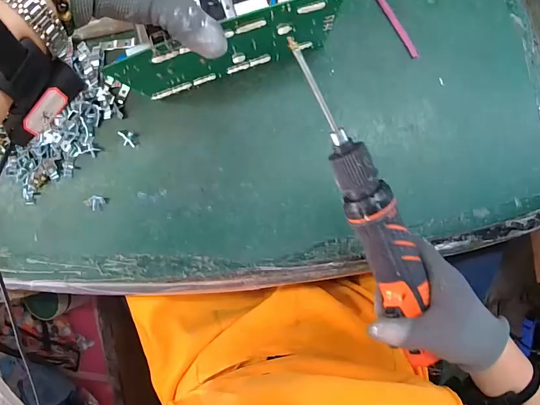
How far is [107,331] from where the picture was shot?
2.728 feet

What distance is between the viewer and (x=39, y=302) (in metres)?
0.641

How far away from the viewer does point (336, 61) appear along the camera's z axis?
0.406 meters

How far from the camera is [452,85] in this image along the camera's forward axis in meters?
0.397

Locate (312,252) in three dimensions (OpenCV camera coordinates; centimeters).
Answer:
(4.2, 5.1, 40.2)

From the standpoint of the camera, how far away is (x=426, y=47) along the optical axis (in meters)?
0.396

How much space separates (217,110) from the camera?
1.362ft

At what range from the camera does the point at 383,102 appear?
40.3 cm

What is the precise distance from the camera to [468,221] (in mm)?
393

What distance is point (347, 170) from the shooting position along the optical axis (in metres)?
0.289
